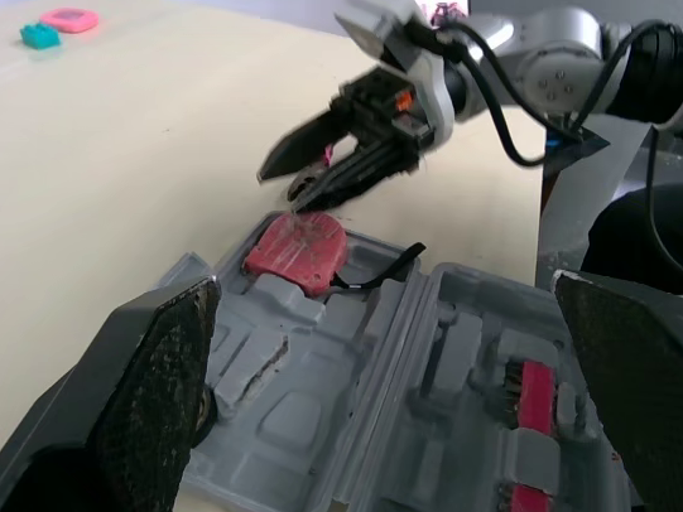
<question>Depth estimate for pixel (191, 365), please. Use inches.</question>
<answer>Pixel (191, 365) sits about 3.4 inches away.</answer>
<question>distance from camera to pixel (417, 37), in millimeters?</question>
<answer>Roughly 253 millimeters from the viewpoint.</answer>
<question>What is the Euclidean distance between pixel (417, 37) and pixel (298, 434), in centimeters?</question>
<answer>It comes to 21.3 centimeters.</answer>
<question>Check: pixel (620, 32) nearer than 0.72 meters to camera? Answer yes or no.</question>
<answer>yes</answer>
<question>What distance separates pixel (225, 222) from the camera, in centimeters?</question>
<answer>Roughly 37.5 centimeters from the viewpoint.</answer>
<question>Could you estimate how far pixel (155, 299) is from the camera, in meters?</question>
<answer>Roughly 0.081 meters from the viewpoint.</answer>
